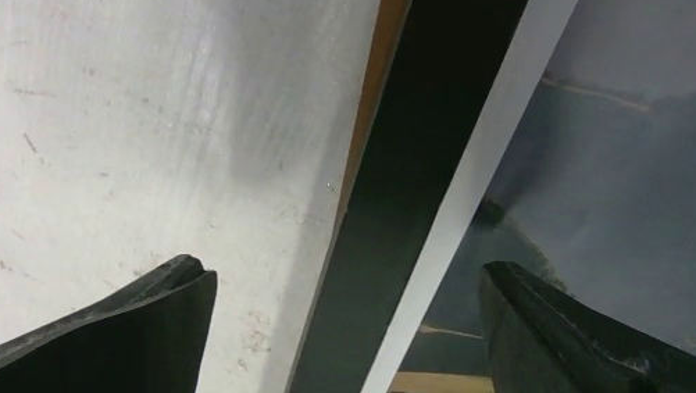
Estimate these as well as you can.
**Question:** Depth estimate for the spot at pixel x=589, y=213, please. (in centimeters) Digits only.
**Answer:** 15.6

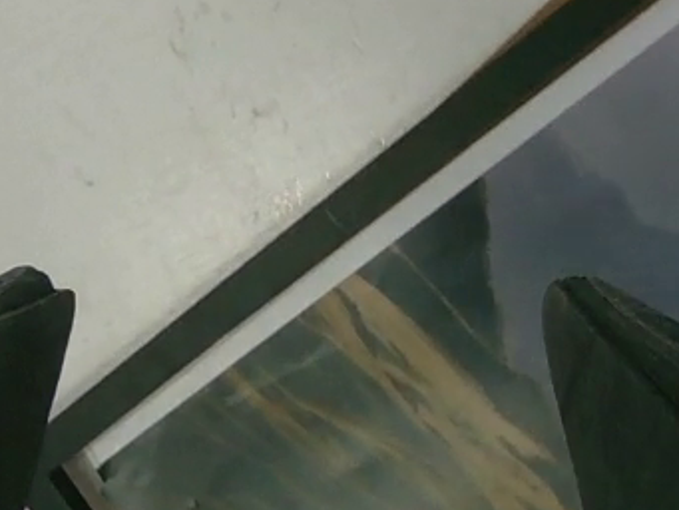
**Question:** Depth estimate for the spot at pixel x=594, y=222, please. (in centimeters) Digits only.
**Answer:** 37.6

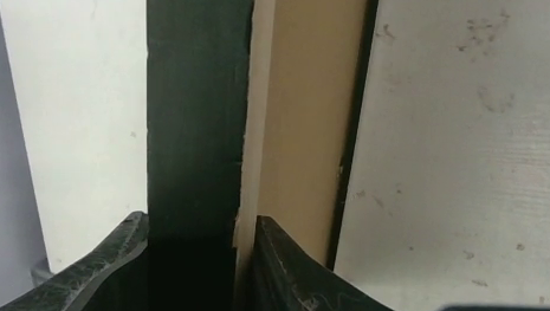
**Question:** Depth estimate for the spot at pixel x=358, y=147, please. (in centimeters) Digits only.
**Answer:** 44.6

